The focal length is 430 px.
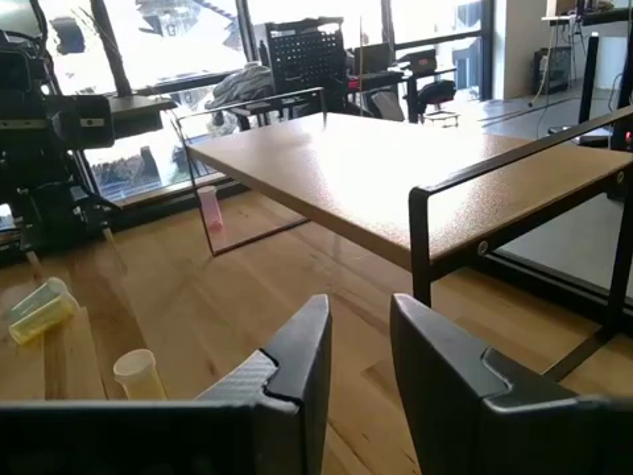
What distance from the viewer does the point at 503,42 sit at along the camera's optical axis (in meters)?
5.000

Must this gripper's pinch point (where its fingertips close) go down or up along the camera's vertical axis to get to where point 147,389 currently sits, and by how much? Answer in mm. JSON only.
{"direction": "down", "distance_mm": 84}

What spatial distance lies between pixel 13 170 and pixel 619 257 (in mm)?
712

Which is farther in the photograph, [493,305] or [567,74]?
[567,74]

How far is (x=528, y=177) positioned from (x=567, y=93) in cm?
581.9

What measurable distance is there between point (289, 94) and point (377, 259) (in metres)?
1.904

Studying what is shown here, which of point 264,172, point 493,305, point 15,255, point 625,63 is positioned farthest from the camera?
point 625,63

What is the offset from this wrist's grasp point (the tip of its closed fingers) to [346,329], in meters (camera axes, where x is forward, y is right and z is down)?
(0.289, 0.015, 0.067)

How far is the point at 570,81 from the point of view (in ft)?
17.394

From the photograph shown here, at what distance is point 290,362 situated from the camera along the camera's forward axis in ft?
0.226

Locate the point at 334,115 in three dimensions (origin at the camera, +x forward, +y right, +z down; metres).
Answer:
(0.588, 0.025, -0.168)

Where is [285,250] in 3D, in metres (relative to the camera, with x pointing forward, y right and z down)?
(0.565, -0.040, 0.017)

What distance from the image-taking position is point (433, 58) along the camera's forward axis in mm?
2815

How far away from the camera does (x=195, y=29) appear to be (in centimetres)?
350.9

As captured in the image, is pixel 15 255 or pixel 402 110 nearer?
pixel 15 255

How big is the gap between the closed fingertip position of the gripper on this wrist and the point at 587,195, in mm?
210

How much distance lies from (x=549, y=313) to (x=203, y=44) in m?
3.777

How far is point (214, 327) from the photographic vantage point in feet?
1.399

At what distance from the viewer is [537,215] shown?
22.7cm

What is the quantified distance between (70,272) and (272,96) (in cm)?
194.9

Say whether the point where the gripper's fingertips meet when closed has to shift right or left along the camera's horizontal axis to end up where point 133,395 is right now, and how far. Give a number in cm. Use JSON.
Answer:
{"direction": "left", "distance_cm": 13.6}

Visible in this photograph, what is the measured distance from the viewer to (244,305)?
1.500ft

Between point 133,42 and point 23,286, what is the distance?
340.4 cm

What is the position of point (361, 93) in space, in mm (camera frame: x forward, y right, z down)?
(2730, 293, -924)

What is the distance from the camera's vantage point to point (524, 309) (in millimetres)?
391

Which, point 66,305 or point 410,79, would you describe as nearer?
point 66,305

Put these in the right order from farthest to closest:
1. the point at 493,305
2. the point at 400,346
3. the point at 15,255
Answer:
the point at 15,255 → the point at 493,305 → the point at 400,346
